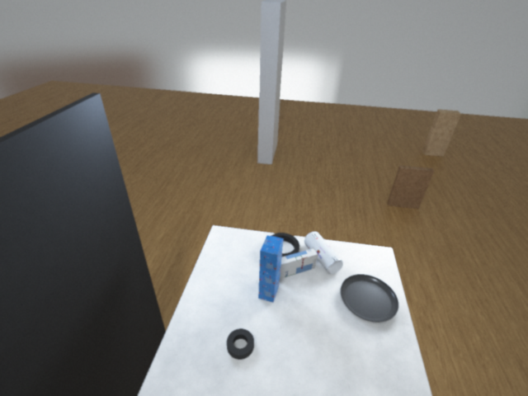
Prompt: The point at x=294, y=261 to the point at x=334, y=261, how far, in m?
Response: 0.110

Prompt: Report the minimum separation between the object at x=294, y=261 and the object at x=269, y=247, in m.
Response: 0.016

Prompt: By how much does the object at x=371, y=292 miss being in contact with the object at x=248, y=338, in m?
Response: 0.246

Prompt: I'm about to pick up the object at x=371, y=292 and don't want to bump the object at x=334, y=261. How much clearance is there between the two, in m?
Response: 0.032

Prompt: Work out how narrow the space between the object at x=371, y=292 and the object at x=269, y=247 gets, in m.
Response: 0.161

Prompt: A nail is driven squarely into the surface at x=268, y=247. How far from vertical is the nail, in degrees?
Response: 2

